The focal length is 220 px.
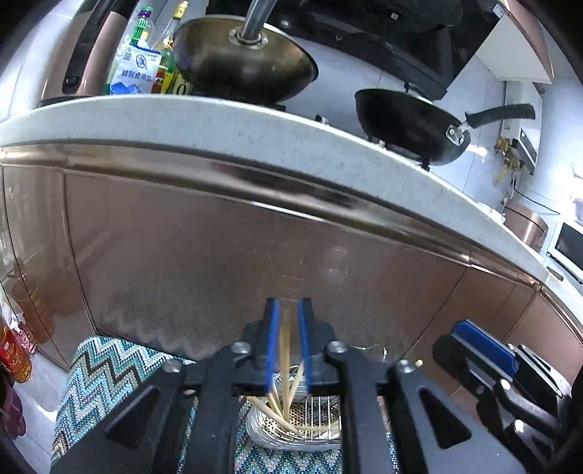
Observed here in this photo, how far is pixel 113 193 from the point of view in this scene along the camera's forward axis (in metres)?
0.174

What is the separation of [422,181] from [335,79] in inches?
25.47

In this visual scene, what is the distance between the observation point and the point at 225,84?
330 millimetres

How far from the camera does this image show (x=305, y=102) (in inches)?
25.03

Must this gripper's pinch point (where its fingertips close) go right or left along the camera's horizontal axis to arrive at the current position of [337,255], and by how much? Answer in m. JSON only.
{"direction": "right", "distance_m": 0.051}

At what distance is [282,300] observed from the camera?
252 millimetres

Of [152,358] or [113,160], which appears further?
[152,358]

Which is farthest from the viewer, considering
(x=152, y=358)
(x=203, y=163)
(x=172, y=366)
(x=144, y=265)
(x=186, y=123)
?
(x=152, y=358)

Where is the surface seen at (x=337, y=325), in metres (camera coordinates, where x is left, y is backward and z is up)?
(-0.065, -0.281, -0.106)

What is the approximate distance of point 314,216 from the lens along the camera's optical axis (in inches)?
8.06

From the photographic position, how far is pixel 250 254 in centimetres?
21.9

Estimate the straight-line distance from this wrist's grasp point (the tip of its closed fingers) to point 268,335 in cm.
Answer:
4.2

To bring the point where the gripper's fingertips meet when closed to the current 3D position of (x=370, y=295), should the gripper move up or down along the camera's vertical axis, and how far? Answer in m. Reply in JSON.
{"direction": "down", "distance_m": 0.028}

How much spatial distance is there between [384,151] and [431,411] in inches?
7.68

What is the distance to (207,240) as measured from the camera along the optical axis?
208mm

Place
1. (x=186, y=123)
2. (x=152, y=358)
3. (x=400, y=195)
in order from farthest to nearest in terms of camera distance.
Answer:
1. (x=152, y=358)
2. (x=400, y=195)
3. (x=186, y=123)

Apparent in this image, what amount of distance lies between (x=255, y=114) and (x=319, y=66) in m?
0.663

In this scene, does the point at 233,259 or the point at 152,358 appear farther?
the point at 152,358

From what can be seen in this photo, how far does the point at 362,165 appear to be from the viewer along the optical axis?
0.179 meters

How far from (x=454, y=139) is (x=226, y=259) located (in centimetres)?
48.6

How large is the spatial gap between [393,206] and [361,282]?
3.76 inches

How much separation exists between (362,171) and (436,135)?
339 mm

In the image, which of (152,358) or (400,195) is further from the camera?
(152,358)

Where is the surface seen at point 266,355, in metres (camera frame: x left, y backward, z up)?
(0.008, -0.077, -0.041)

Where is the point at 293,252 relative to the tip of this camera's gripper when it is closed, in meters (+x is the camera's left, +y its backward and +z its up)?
(-0.005, -0.092, 0.028)

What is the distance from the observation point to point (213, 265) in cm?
22.2

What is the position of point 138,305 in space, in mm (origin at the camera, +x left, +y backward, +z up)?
(202, -243, -80)
